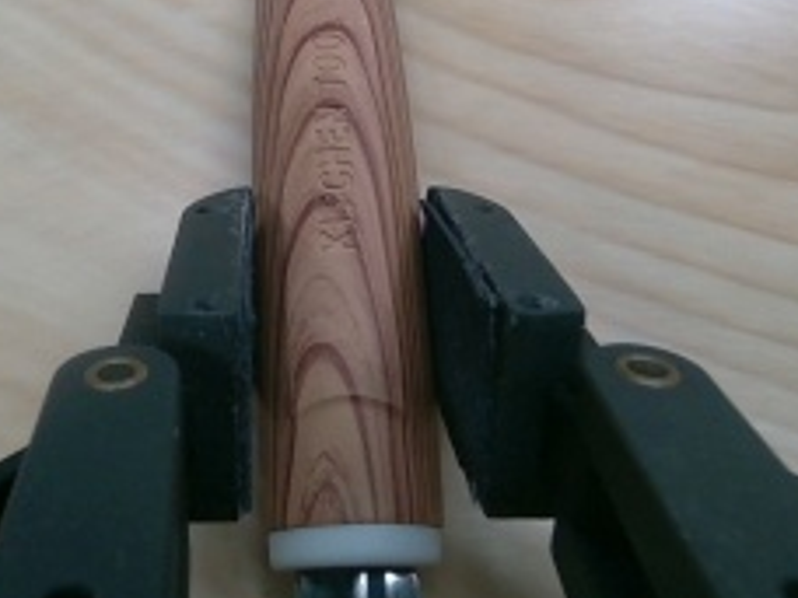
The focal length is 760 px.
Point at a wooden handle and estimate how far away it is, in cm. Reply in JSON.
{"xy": [344, 375], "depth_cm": 8.2}
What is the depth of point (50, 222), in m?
0.12
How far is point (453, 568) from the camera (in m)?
0.10
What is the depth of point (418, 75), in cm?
13.0
